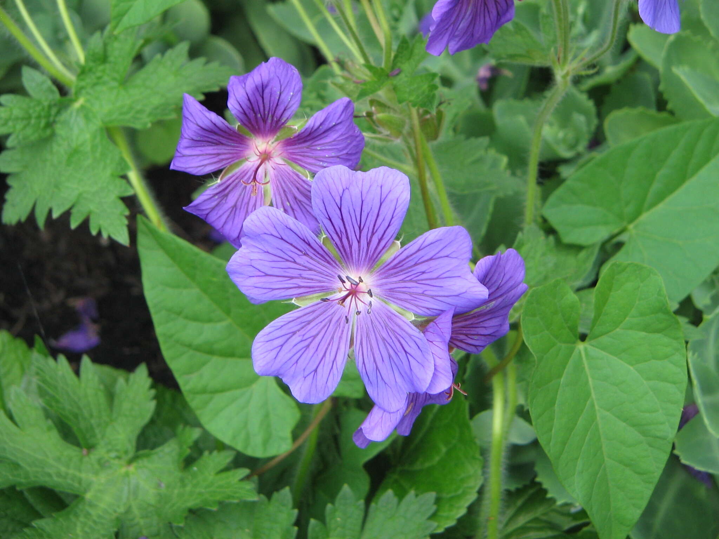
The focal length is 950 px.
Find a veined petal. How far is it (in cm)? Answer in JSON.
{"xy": [430, 274], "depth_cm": 15.2}
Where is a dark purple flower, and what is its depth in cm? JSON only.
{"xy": [352, 289], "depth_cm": 16.3}
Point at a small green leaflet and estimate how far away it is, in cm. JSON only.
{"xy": [213, 343], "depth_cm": 20.1}
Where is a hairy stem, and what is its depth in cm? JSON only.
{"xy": [422, 170], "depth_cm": 18.2}
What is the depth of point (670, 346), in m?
0.172
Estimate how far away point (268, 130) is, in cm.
16.9
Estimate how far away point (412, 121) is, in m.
0.177
